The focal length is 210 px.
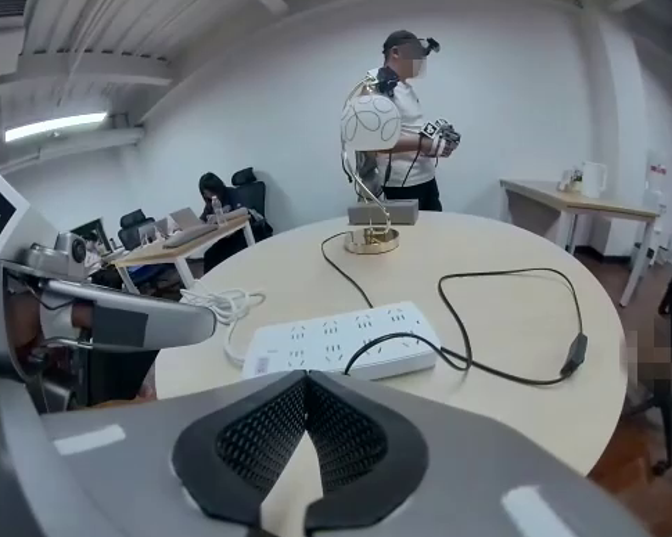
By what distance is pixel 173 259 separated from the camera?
0.962 m

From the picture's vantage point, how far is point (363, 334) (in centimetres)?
23.0

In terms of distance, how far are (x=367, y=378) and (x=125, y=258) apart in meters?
1.912

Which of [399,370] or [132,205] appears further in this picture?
[132,205]

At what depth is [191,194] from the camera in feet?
6.916

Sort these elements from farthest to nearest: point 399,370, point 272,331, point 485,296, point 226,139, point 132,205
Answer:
point 132,205 → point 226,139 → point 485,296 → point 272,331 → point 399,370

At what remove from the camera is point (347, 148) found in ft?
1.375

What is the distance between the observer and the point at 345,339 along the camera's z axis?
0.741 feet

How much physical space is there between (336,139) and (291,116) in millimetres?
463

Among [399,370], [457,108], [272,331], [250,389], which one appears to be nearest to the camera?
[250,389]

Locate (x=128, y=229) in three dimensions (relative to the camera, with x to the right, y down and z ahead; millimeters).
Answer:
(-2186, -446, 1590)

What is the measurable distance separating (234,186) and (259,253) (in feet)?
5.397

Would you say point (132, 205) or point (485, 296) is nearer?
point (485, 296)

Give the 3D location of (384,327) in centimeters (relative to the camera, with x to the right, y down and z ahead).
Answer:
(5.7, 6.7, 23.5)

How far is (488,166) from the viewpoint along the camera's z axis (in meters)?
1.549

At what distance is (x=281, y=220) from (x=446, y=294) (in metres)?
1.902

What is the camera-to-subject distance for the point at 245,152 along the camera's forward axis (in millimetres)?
1816

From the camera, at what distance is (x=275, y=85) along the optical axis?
4.953 ft

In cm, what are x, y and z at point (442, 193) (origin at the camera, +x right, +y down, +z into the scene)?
(95.3, -66.7, 173.1)

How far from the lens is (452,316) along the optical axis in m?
0.274

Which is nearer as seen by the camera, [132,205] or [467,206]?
[467,206]

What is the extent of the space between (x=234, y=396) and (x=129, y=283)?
7.197 ft

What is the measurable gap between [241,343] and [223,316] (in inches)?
3.43
